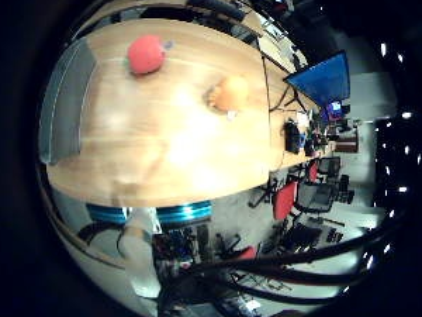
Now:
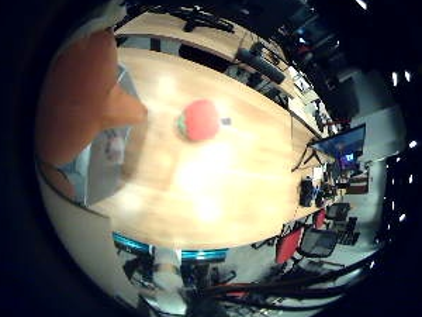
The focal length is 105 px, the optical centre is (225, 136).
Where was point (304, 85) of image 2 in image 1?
[277, 31]
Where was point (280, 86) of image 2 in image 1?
[243, 24]
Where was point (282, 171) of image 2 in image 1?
[257, 108]
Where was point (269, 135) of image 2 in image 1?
[234, 69]
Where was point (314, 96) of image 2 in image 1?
[289, 43]
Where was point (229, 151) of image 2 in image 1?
[185, 83]
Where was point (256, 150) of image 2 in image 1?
[219, 81]
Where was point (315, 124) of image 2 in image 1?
[294, 69]
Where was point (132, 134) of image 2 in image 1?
[91, 90]
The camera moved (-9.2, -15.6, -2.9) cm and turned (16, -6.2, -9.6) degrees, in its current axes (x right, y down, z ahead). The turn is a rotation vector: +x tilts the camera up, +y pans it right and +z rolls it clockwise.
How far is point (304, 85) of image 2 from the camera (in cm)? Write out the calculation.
In image 1: (277, 31)
Lens distortion: too large to triangulate
Depth ≈ 97.7 cm
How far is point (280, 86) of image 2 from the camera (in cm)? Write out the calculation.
In image 1: (243, 24)
Lens distortion: too large to triangulate
Depth ≈ 55.0 cm
